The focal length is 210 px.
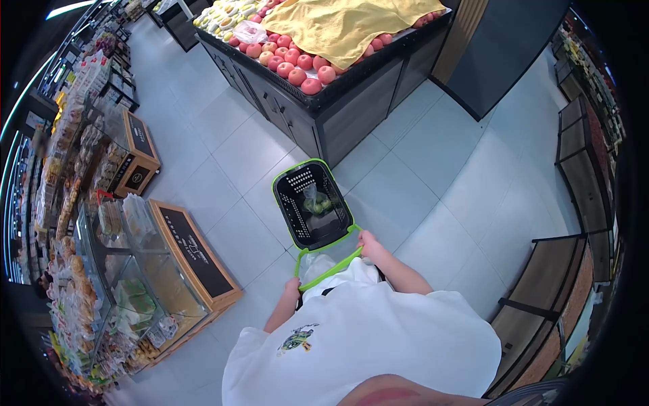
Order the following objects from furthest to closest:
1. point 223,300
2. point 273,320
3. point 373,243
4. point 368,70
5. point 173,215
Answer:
point 173,215 > point 223,300 > point 368,70 > point 373,243 > point 273,320

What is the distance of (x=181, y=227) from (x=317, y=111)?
7.501 feet

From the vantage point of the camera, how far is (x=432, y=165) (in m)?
1.549

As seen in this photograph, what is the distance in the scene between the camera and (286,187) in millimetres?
1361

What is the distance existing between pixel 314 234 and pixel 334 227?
0.162m

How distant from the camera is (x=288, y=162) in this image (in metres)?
1.709

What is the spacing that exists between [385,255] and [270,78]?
3.018 ft

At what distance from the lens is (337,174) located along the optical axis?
1.744 metres

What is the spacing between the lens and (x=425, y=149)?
61.83 inches

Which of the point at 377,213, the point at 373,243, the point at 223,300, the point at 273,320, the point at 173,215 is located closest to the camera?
the point at 273,320

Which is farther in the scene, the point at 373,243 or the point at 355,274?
the point at 373,243

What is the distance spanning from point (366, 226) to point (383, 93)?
1.023 m

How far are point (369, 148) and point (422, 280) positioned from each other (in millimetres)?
1374

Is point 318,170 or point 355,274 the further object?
point 318,170

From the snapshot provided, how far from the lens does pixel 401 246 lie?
1569 millimetres

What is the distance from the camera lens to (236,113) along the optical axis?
186.4 cm

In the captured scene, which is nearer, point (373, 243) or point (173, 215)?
point (373, 243)

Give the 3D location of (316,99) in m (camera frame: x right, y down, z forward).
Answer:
(0.011, -0.368, 0.780)

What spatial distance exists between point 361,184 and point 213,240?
4.431 feet

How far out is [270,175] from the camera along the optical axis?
1.715 m

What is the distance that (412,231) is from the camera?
155.5cm

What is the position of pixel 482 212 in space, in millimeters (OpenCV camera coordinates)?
(1446, 186, 1350)

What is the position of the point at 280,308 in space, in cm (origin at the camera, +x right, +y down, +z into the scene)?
(-10.6, 36.8, 57.6)
